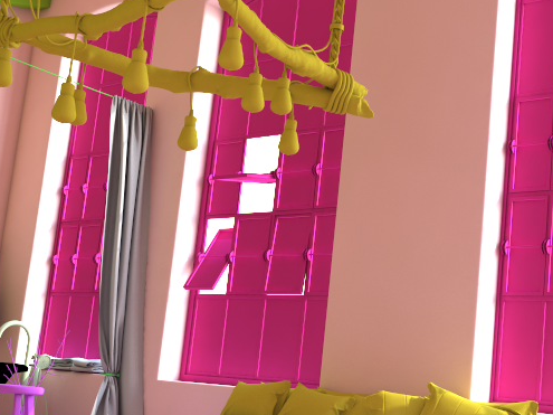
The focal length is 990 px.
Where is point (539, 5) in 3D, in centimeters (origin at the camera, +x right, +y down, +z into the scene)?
(155, -120, 576)

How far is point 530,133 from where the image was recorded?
5.62 metres

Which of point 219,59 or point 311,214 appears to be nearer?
point 219,59

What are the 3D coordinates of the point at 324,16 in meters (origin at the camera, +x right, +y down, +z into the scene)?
(0.34, -1.34, 6.98)

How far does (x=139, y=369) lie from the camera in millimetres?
7180

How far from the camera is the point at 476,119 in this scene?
5.64 metres

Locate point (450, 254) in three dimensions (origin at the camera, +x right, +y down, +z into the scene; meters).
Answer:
(0.99, 0.27, 5.57)

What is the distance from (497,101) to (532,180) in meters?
0.51

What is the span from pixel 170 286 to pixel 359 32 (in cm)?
227

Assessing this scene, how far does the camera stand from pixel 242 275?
7.01 m

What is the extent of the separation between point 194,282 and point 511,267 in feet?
8.27

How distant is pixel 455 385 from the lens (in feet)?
17.6

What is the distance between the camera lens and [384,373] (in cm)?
572

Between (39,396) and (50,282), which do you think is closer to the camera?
(39,396)

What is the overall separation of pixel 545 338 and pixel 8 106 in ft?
18.0

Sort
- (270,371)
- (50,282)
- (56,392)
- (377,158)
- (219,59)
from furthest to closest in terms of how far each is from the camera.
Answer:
(50,282)
(56,392)
(270,371)
(377,158)
(219,59)

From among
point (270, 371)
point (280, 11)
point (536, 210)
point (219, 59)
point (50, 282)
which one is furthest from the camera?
point (50, 282)

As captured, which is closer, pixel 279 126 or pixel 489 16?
pixel 489 16

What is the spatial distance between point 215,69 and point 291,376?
2478 millimetres

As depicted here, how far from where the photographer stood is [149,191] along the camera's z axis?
298 inches

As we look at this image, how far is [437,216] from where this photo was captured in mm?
5690

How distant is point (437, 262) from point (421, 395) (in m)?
0.76

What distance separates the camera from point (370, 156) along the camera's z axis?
6.14m
